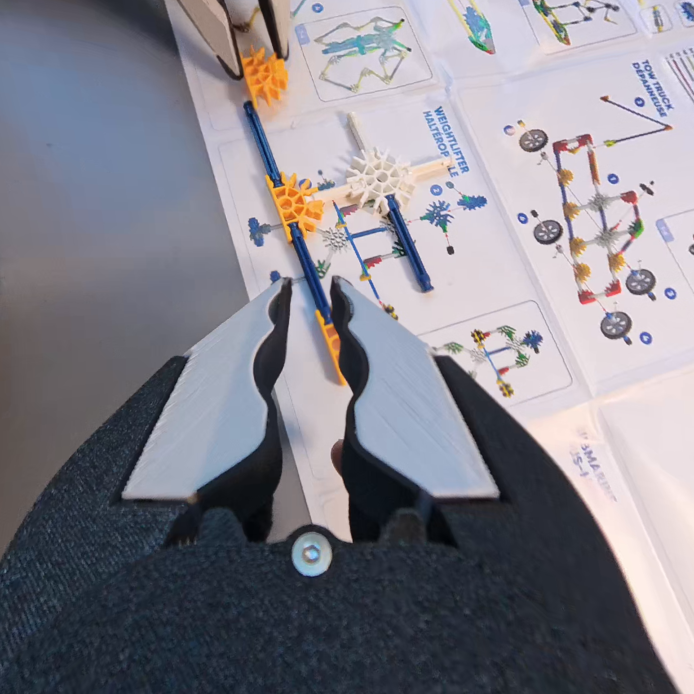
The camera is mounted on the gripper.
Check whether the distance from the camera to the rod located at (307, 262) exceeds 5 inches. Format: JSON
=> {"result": true}
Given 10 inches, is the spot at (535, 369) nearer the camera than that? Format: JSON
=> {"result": true}
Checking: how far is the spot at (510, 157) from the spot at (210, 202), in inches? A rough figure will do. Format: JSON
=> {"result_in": 7}
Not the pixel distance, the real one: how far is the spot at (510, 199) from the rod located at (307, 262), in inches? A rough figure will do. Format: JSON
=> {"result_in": 5}
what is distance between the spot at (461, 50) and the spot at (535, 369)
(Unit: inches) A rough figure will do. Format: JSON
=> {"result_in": 8}
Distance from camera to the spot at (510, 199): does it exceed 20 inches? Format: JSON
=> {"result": false}
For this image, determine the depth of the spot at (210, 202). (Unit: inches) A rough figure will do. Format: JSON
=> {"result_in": 7}
